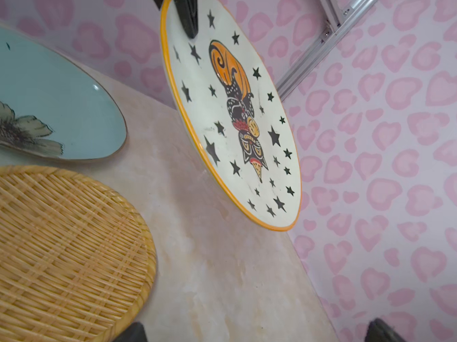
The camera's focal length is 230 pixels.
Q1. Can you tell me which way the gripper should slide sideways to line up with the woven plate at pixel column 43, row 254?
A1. left

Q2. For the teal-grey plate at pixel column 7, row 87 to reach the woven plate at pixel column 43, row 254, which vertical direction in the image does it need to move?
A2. down

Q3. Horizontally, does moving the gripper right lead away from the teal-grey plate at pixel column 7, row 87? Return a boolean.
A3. True

